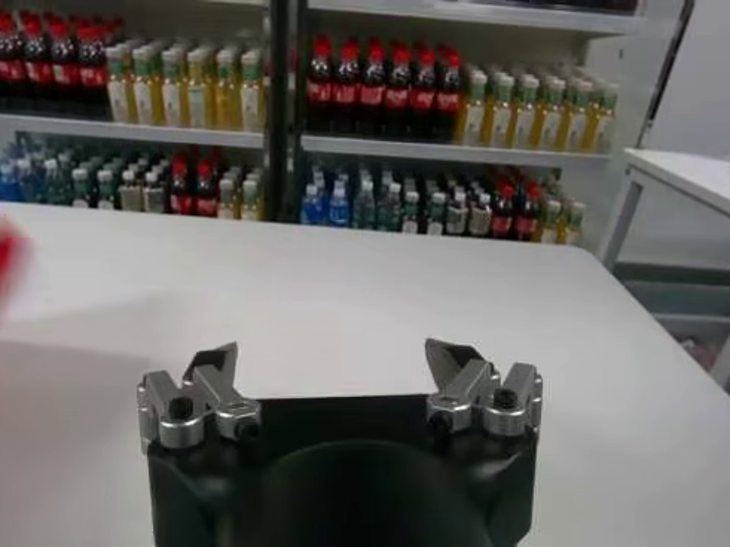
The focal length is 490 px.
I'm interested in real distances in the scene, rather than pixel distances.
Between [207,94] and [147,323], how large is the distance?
3.415 feet

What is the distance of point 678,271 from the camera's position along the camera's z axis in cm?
226.1

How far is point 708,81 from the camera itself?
6.064ft

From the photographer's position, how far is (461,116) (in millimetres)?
1359

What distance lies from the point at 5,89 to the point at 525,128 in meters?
1.408

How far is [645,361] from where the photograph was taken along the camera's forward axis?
17.60 inches

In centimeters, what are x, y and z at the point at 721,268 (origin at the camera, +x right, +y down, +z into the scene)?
(161.6, -2.3, 226.1)

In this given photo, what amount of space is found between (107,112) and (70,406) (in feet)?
3.968

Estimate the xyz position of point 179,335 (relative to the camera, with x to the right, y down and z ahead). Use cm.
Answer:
(-16.3, 5.4, 41.9)

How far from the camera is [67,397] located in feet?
1.121

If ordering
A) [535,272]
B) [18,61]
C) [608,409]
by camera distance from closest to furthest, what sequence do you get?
[608,409] < [535,272] < [18,61]

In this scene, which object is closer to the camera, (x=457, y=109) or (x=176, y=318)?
(x=176, y=318)

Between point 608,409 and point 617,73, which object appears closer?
point 608,409

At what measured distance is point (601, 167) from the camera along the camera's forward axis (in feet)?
4.590

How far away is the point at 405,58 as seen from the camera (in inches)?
51.30

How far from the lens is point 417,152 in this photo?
1358mm

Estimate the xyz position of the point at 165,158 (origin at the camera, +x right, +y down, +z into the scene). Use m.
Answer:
(-0.648, -0.373, 1.550)

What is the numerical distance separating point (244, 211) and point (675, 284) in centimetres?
198.1

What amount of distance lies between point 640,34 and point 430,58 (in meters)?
0.547

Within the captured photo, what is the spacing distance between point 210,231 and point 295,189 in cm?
78.0

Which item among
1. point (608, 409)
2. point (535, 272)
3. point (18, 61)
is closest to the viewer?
point (608, 409)

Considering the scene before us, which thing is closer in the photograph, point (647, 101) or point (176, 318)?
point (176, 318)

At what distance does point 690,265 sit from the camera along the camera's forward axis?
7.402 ft
